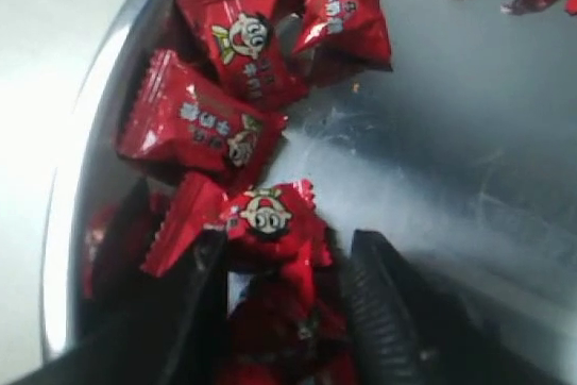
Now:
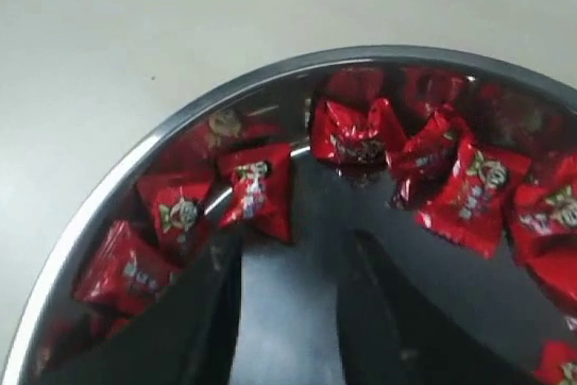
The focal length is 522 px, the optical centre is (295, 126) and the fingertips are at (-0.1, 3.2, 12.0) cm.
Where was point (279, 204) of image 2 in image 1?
[375, 10]
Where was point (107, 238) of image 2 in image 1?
[151, 74]
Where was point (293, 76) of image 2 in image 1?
out of view
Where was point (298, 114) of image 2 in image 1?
out of view
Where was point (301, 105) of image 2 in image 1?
out of view
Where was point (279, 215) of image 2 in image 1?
[378, 25]
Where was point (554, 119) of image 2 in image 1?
out of view
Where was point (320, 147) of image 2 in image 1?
out of view
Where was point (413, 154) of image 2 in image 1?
out of view
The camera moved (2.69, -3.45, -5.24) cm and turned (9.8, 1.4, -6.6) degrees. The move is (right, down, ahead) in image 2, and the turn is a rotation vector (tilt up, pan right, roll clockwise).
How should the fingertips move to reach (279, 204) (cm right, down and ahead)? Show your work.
In image 1: (375, 10)
Lens distortion: small
Without the rotation = (375, 10) rotated by (-9.8, -1.4, 6.6) degrees = (368, 110)
Shift in y = 110 − 204 = -94 px
Pixels from centre = 110 − 126 = -16 px
Depth = (focal length × move down − pixels from centre × move ahead) ÷ shift = (522 × (-3.45) − (-16) × (-5.24)) ÷ (-94) = (-1800.9 − 83.84) ÷ (-94) = -1884.74 ÷ (-94) = 20.1 cm
Right of the camera = (x − centre x) × depth ÷ focal length = (279 − 295) × 20.1 ÷ 522 = -0.6 cm
Down from the camera = (y − centre y) × depth ÷ focal length = (204 − 126) × 20.1 ÷ 522 = 3.0 cm
From the fingertips = (right, down, depth) − fingertips = (-0.6, 3.0, 20.1) − (-0.1, 3.2, 12.0) = (-0.5, -0.2, 8.1) cm
If I closed now, would that point be between the fingertips? no
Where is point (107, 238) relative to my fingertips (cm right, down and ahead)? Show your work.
In image 1: (151, 74)
Lens distortion: small
Without the rotation = (151, 74) rotated by (-9.8, -1.4, 6.6) degrees = (140, 146)
Shift in y = 146 − 238 = -92 px
Pixels from centre = 146 − 126 = 20 px
Depth = (focal length × move down − pixels from centre × move ahead) ÷ shift = (522 × (-3.45) − 20 × (-5.24)) ÷ (-92) = (-1800.9 − (-104.8)) ÷ (-92) = -1696.1 ÷ (-92) = 18.4 cm
Right of the camera = (x − centre x) × depth ÷ focal length = (107 − 295) × 18.4 ÷ 522 = -6.6 cm
Down from the camera = (y − centre y) × depth ÷ focal length = (238 − 126) × 18.4 ÷ 522 = 3.9 cm
From the fingertips = (right, down, depth) − fingertips = (-6.6, 3.9, 18.4) − (-0.1, 3.2, 12.0) = (-6.5, 0.7, 6.4) cm
If I closed now, would that point be between the fingertips? no
